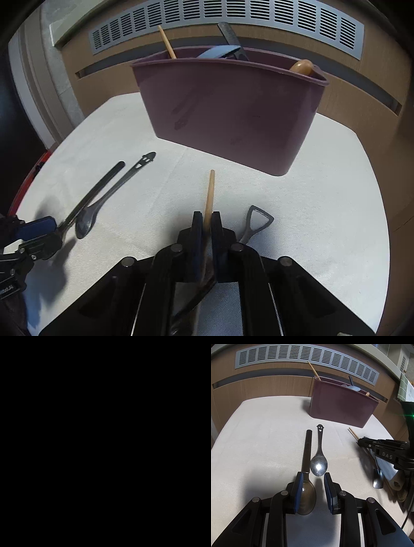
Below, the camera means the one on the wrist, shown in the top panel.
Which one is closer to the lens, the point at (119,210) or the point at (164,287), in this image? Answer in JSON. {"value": "point at (164,287)"}
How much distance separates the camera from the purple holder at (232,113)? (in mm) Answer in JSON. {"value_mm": 122}
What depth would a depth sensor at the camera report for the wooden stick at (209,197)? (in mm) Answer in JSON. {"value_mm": 143}
